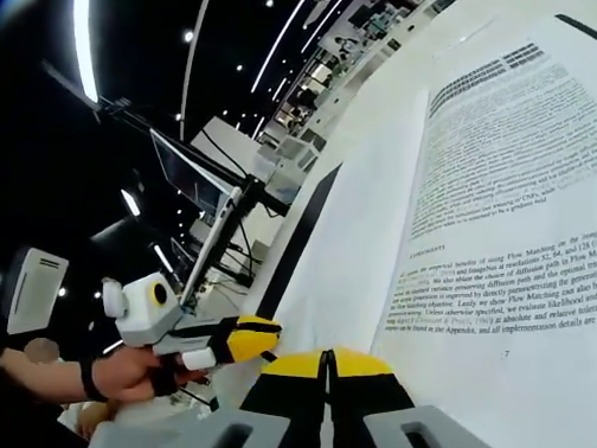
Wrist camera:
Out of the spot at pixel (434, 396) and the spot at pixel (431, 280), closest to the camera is the spot at pixel (434, 396).
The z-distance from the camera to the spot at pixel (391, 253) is 5.7 inches.
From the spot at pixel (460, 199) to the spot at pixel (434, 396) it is 3.8 inches.
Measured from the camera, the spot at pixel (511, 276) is 2.5 inches away.
